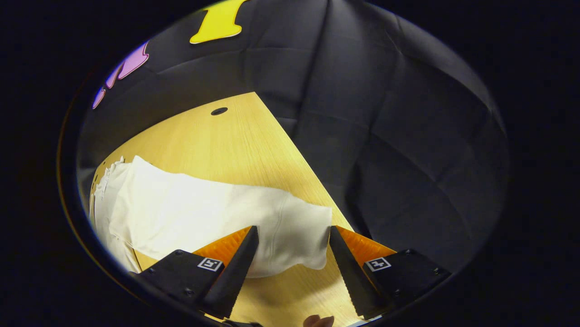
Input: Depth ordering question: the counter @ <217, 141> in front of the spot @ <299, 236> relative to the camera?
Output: No
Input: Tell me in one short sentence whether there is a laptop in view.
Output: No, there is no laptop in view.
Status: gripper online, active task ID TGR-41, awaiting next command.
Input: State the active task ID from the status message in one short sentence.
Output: The active task ID is TGR-41.
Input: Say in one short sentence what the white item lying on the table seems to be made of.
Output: It seems to be made of fabric.
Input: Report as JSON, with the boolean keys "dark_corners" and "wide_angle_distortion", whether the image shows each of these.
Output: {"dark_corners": true, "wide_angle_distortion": true}
